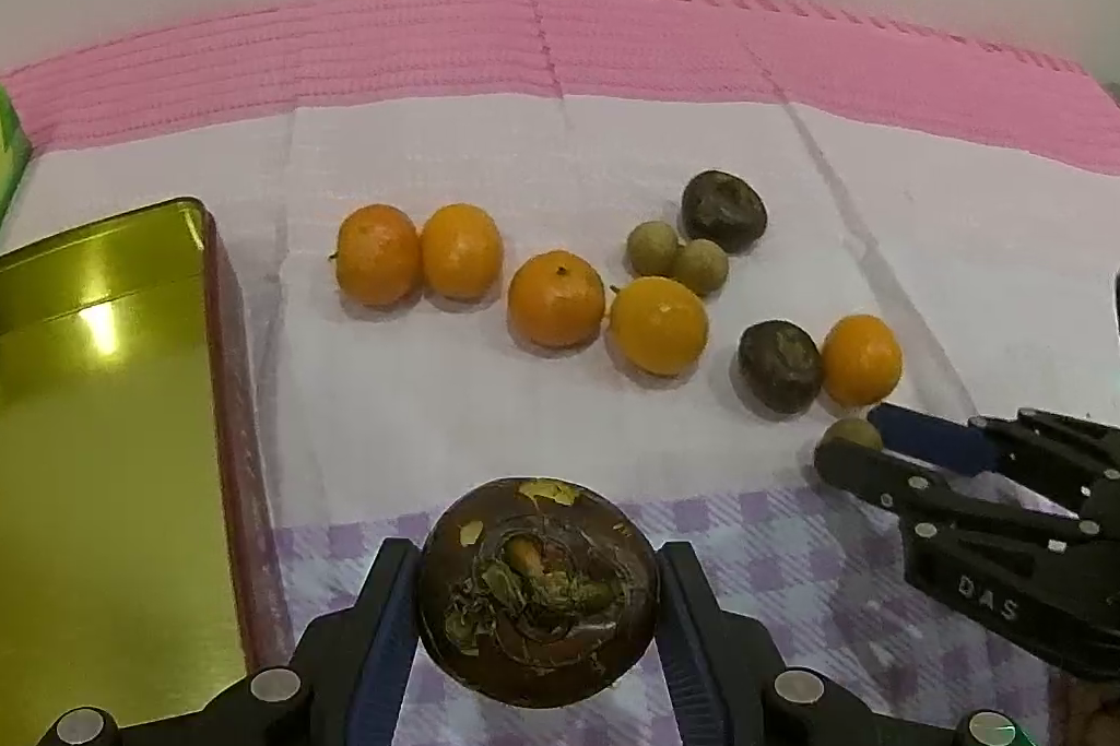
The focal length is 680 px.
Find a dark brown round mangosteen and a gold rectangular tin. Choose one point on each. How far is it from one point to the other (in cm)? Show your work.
Dark brown round mangosteen: at (538, 591), depth ≈ 9.9 cm
Gold rectangular tin: at (40, 452), depth ≈ 23.3 cm
Offset in the image plane ≈ 21.3 cm
Depth offset = 23.3 − 9.9 = 13.4 cm
Distance = √(offset in the image plane² + depth offset²) = √(21.3² + 13.4²) = 25.2 cm
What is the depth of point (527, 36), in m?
0.402
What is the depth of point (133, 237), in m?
0.248
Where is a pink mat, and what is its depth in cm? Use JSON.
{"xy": [641, 43], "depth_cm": 40.7}
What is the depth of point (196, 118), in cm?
35.0
